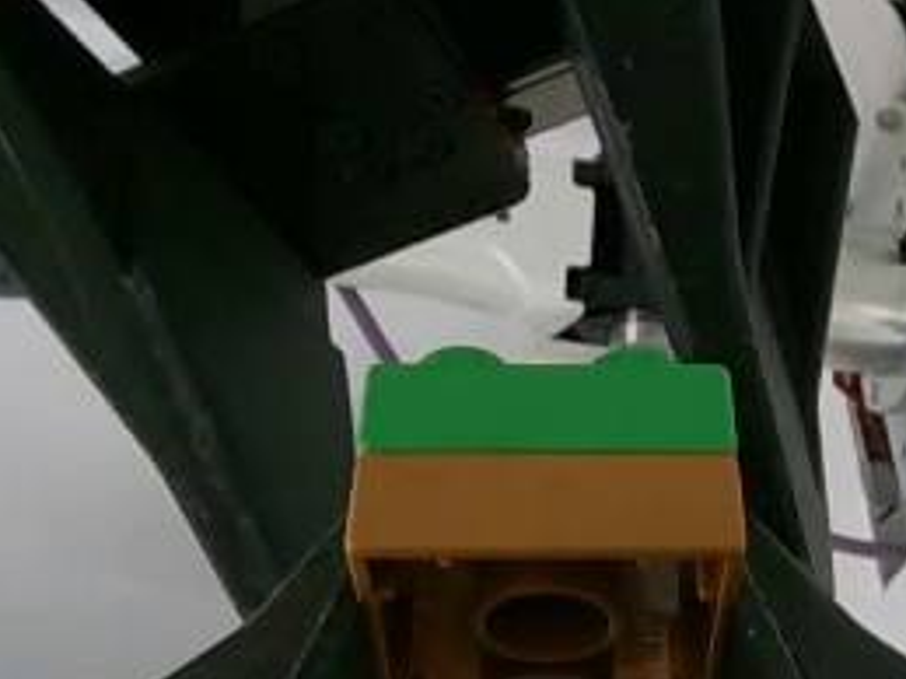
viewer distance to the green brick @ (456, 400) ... 12 cm
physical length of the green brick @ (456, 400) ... 3 cm
